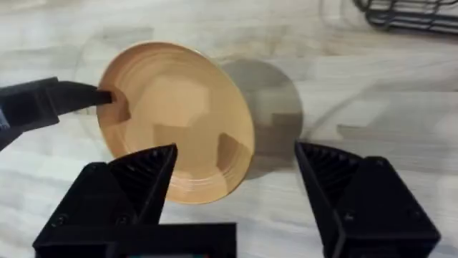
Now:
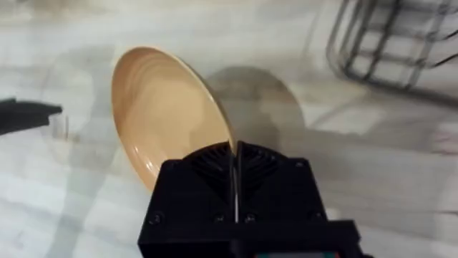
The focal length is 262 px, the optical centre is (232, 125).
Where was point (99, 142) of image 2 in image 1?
hidden
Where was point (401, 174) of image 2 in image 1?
[426, 117]
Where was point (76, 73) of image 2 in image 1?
[96, 51]
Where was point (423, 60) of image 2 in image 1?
out of view
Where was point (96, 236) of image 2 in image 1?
hidden
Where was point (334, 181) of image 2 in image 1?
[357, 130]
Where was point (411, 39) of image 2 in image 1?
out of view
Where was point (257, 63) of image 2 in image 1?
[274, 21]
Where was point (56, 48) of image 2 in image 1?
[75, 29]
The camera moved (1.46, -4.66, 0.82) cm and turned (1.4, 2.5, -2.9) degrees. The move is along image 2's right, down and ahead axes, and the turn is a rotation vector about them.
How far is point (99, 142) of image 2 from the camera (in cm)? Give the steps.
Same point in image 1: hidden, so can't triangulate
Depth by eye: about 46.1 cm
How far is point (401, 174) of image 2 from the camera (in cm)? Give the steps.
Same point in image 1: (426, 117)
Lens distortion: small
Corrected for the turn = (426, 117) rotated by (-1.4, -2.5, 2.9) degrees = (409, 133)
Parallax in y = 133 - 174 = -41 px
Pixels from centre = 133 - 125 = 8 px
Depth = (focal length * move down - pixels from centre * move ahead) / parallax = (262 * (-4.66) - 8 * 0.82) / (-41) = (-1220.92 - 6.56) / (-41) = -1227.48 / (-41) = 29.9 cm
